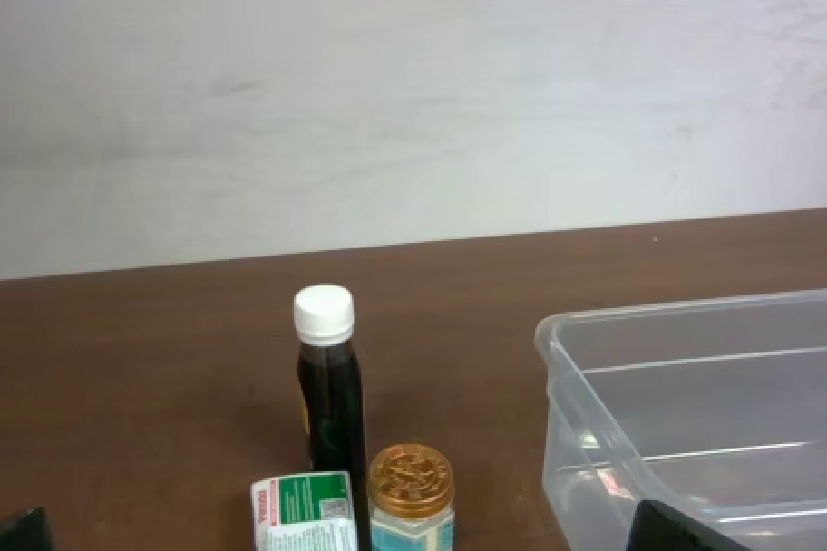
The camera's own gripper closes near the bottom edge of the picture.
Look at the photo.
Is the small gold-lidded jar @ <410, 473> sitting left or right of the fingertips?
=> right
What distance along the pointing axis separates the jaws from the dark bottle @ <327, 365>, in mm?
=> 187 mm
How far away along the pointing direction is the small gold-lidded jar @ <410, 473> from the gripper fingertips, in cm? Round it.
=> 14 cm
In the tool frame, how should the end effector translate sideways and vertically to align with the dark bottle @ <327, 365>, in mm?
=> left by 9 mm, down by 75 mm
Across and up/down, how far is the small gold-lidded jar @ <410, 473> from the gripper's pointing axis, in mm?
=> right by 30 mm, down by 108 mm
